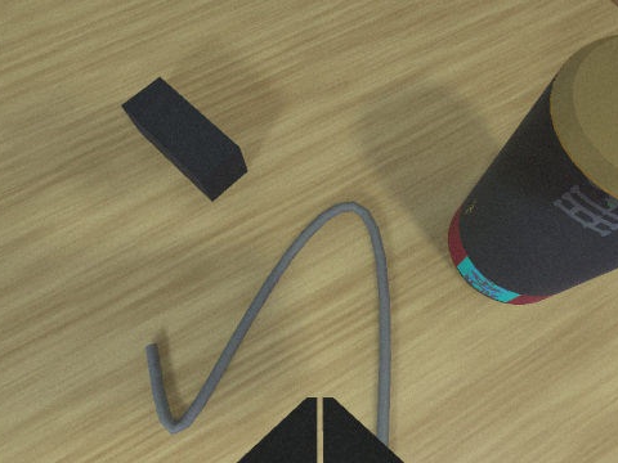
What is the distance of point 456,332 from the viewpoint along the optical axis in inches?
8.51

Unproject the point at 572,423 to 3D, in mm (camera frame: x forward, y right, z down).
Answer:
(199, 126, 92)

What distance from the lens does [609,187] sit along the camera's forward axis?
11.4 cm

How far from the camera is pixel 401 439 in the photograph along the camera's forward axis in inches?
7.85

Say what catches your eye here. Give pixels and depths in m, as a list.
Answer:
- can (599, 170): 0.114 m
- block (187, 138): 0.233 m

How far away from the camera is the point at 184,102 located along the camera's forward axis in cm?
24.2

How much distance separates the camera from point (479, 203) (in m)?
0.182

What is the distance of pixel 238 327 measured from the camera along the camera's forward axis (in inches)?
8.49

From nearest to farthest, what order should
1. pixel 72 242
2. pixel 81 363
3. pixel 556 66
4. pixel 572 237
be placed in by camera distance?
pixel 572 237, pixel 81 363, pixel 72 242, pixel 556 66

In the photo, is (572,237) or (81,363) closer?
(572,237)

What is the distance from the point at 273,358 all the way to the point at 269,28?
225 mm

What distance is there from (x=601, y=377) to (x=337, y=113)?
0.673 feet

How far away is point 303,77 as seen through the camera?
280 millimetres

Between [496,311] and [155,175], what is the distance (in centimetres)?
21.1

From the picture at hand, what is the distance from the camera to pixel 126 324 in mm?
224

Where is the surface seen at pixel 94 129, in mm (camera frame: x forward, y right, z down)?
(270, -139, -66)

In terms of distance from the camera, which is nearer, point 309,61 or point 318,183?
point 318,183

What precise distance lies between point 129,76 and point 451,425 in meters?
0.289
